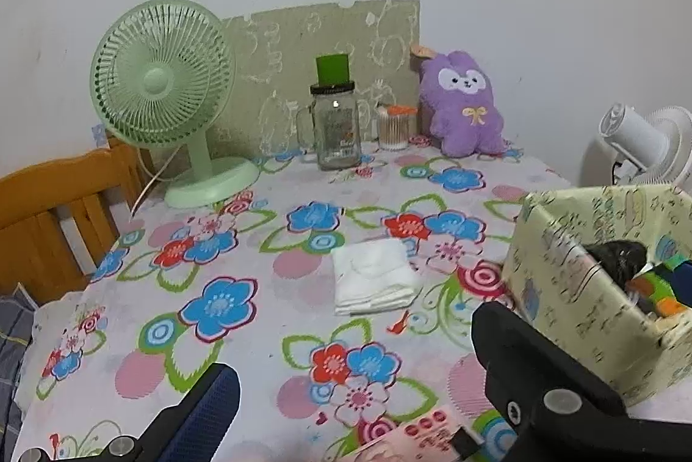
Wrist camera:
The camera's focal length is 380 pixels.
* **nearer item, the white towel @ (x=376, y=277) vs the fluffy purple plush:** The white towel.
* **the white towel @ (x=376, y=277) physical width:** 7.1 centimetres.
* **farther target (the pink card, the flowered cloth):** The flowered cloth.
